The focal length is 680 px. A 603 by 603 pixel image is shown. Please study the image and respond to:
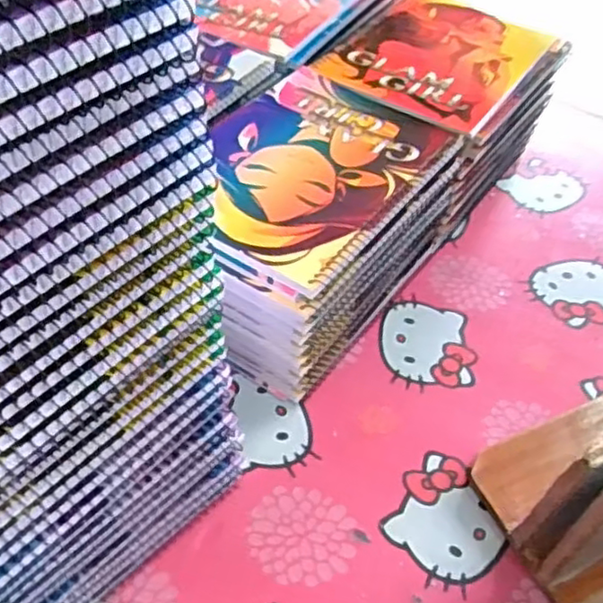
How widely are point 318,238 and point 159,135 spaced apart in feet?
0.66

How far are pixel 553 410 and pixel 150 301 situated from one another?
0.32 meters

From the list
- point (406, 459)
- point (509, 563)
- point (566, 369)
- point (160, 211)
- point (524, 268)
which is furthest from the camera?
point (524, 268)

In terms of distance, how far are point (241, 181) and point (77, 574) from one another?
10.23 inches

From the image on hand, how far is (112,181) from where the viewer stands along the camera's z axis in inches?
8.88

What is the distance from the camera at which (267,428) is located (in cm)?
46.6

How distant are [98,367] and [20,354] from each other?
1.59 inches

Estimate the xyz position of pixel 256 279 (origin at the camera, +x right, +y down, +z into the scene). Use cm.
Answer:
(-2.7, -1.3, 41.5)

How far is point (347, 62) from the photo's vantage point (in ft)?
1.87

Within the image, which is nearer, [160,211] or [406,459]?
[160,211]

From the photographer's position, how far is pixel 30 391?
0.810 feet

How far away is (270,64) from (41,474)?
39.4cm

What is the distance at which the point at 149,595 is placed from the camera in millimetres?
385

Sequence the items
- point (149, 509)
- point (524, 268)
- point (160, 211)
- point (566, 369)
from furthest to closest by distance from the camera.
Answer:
point (524, 268), point (566, 369), point (149, 509), point (160, 211)

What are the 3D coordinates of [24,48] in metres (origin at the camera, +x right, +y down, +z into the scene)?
(-0.069, -0.064, 0.177)

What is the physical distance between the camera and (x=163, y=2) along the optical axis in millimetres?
207

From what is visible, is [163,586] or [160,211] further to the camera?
[163,586]

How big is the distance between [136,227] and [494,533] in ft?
1.00

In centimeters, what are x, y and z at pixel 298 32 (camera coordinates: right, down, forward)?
(-0.2, -23.2, 60.3)

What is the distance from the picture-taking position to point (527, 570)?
15.90 inches

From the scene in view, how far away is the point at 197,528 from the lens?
1.362 ft

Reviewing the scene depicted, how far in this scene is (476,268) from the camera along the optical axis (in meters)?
0.58

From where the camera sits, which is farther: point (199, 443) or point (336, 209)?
point (336, 209)
